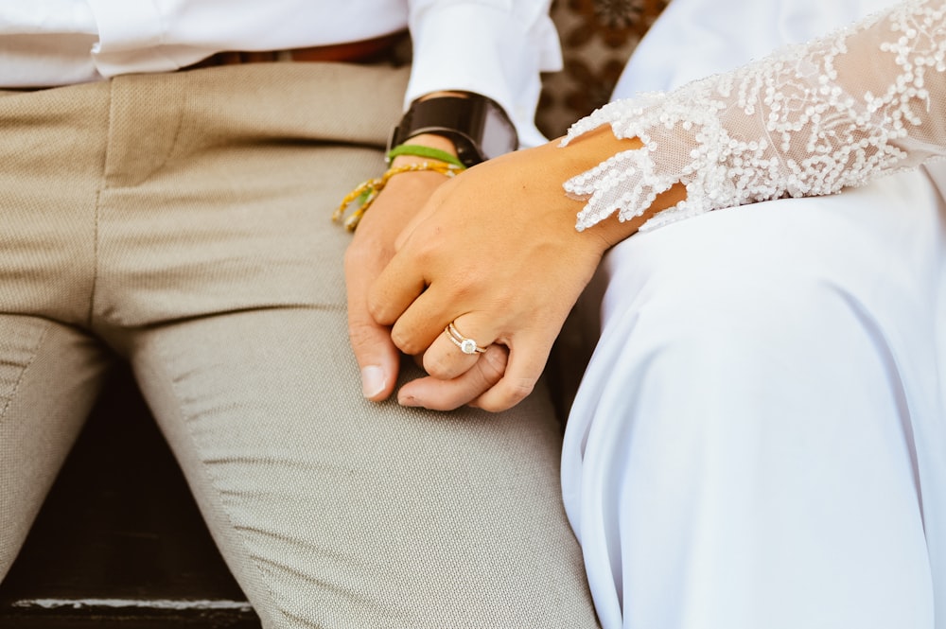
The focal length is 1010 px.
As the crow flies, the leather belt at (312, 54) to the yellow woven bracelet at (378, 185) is 3.7 inches.
